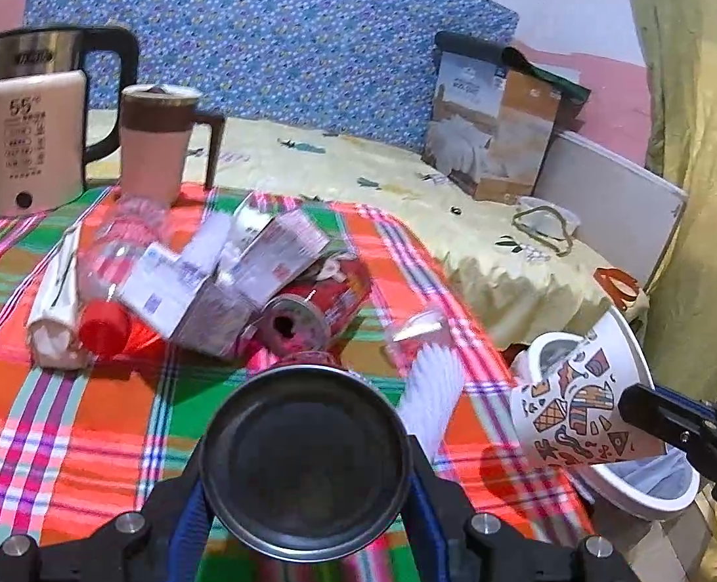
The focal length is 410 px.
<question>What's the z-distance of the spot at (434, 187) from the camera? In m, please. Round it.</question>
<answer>1.27 metres</answer>
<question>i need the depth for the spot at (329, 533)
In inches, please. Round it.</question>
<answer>3 inches</answer>
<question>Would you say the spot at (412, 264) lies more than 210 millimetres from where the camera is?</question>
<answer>yes</answer>
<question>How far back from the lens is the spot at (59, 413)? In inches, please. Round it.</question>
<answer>6 inches</answer>
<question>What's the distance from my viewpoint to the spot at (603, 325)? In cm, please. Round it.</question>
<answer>18 centimetres</answer>
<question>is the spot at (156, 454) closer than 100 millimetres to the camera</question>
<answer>no</answer>
